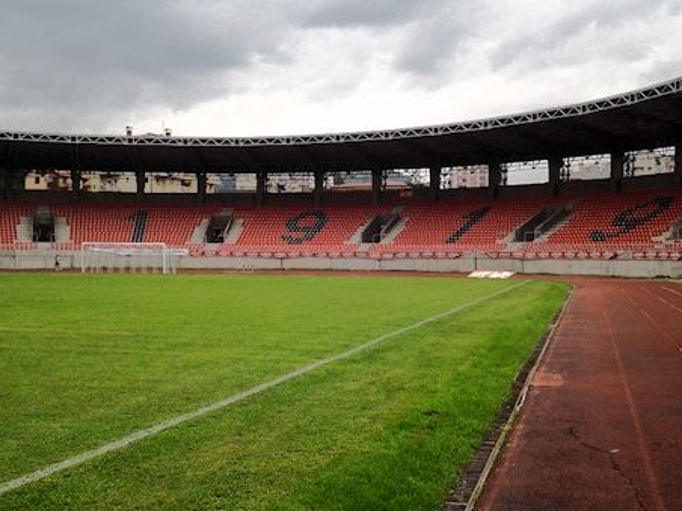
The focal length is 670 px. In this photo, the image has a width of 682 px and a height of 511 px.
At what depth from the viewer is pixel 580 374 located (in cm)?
1039

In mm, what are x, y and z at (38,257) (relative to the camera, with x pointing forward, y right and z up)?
(55019, -24524, -95)

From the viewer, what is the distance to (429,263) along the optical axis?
164ft

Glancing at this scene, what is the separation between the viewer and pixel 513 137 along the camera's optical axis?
50472 millimetres

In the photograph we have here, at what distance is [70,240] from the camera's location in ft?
195

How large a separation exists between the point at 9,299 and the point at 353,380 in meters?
16.8

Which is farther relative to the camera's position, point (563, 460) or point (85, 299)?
point (85, 299)

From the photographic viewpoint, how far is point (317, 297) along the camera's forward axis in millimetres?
23813

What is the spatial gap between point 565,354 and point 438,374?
3916 millimetres

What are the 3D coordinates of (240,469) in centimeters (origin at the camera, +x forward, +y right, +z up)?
(540, -79, -168)

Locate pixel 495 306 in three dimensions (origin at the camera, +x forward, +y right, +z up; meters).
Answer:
(21.09, 4.84, -1.60)

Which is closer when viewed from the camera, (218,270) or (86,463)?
(86,463)

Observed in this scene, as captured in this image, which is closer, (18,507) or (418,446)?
(18,507)

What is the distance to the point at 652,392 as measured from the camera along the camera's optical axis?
9.00 m

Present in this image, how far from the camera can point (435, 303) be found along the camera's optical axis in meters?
21.9

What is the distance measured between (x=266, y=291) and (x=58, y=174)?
54097 millimetres

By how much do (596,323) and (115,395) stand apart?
43.4 ft

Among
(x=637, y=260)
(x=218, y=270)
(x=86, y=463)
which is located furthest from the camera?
(x=218, y=270)

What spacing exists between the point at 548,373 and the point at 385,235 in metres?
47.3

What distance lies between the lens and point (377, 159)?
60.3 meters

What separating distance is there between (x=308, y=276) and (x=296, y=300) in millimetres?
21414

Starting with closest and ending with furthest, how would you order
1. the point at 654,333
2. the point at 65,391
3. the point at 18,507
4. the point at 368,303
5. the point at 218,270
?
the point at 18,507 → the point at 65,391 → the point at 654,333 → the point at 368,303 → the point at 218,270

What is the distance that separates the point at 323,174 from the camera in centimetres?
6480
